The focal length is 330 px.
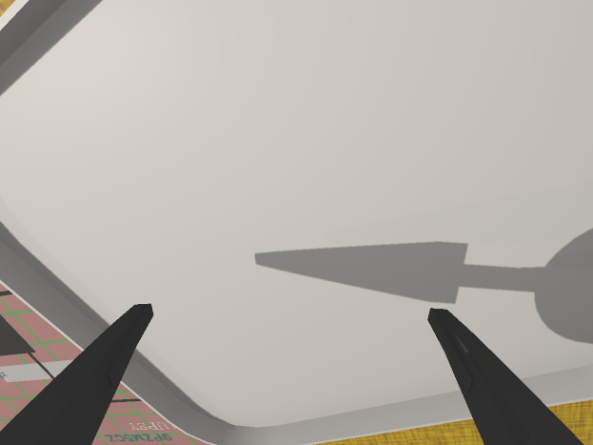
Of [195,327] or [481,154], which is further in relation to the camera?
[195,327]

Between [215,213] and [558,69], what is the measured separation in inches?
4.96

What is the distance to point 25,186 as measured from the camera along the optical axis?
142 millimetres

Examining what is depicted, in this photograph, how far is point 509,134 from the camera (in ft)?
0.37

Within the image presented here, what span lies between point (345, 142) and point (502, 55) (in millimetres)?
52

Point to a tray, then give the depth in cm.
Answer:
(308,182), 12.8 cm

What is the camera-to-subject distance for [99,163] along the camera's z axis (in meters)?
0.13

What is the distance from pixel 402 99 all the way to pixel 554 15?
1.73 inches

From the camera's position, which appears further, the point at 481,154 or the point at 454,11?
the point at 481,154

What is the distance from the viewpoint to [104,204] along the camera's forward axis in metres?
0.14

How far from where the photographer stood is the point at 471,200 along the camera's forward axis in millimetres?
125

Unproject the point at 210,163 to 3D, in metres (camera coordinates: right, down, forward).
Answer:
(-0.034, -0.023, 0.128)

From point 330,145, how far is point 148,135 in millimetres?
69

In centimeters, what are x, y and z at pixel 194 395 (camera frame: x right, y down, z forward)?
(-6.6, 11.2, 21.3)

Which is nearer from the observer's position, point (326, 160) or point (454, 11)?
point (454, 11)

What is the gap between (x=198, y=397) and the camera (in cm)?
21.4

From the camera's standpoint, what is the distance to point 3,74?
0.12 metres

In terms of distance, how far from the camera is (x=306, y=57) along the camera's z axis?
106mm
